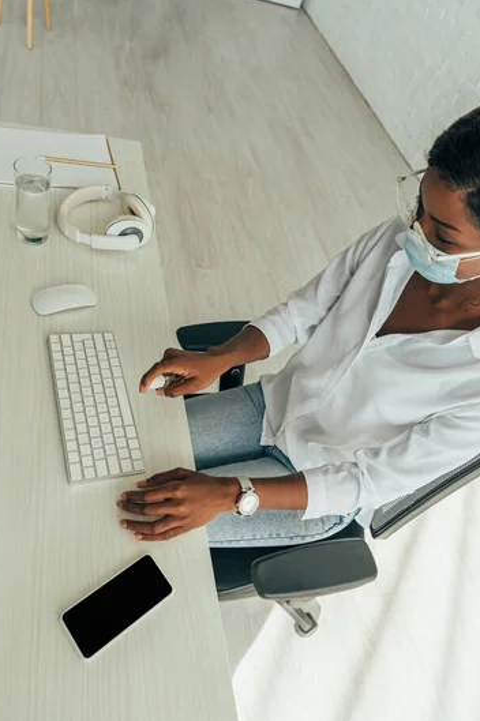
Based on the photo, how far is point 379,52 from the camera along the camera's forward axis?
368 cm

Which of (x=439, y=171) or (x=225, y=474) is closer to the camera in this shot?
(x=439, y=171)

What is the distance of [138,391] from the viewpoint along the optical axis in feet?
3.13

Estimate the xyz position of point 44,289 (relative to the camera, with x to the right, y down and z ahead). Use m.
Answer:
(-0.35, -0.13, 1.01)

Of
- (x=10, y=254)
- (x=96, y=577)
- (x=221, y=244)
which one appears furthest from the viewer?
(x=221, y=244)

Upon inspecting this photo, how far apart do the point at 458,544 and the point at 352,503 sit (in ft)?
3.47

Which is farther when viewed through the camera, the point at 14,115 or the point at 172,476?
the point at 14,115

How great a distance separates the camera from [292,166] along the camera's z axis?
3.10 metres

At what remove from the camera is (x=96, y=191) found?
119cm

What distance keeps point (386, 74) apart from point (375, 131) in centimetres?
37

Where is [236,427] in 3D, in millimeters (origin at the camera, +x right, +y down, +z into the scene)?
(-7, 138, 1198)

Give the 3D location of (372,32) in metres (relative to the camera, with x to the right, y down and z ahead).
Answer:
(0.88, -2.18, 3.74)

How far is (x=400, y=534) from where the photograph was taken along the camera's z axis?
1.81m

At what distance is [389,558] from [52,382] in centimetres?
126

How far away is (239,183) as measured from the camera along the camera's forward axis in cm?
285

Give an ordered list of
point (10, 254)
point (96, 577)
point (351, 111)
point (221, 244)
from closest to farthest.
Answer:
point (96, 577) → point (10, 254) → point (221, 244) → point (351, 111)

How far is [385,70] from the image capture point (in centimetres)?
363

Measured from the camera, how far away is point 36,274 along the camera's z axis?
1.03 metres

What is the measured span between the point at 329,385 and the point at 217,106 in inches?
105

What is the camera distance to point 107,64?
10.6ft

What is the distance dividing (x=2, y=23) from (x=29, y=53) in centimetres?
32

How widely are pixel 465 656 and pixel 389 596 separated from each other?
0.25 metres

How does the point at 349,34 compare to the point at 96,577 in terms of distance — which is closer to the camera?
the point at 96,577
